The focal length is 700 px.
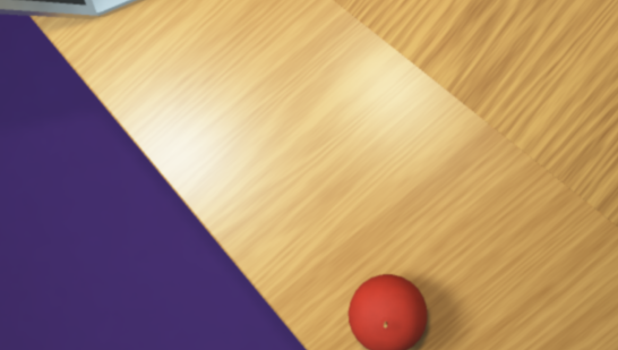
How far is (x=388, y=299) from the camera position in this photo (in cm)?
54.5

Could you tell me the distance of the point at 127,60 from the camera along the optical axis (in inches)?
24.89

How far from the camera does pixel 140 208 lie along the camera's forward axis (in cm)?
152.2

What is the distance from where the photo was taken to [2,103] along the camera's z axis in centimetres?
156.6

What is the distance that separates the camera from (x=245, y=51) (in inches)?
24.22

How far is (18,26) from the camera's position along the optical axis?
1.56 meters
